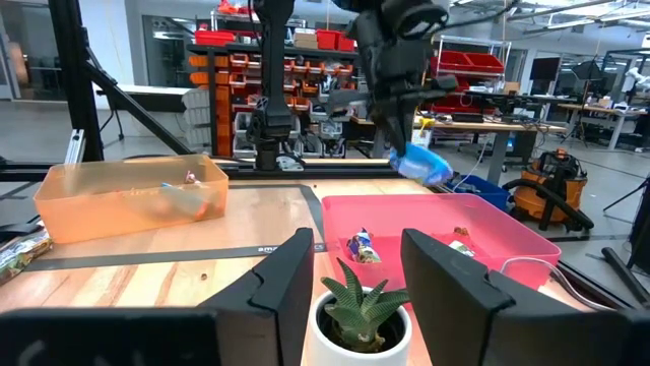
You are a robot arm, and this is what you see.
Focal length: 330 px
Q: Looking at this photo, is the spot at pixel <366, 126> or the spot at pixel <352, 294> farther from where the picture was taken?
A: spot at pixel <366, 126>
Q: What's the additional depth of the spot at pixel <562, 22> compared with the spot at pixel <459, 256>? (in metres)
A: 4.80
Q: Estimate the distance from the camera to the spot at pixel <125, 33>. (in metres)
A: 4.18
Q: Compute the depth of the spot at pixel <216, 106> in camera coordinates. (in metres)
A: 2.55
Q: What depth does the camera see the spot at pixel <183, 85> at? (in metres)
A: 4.54
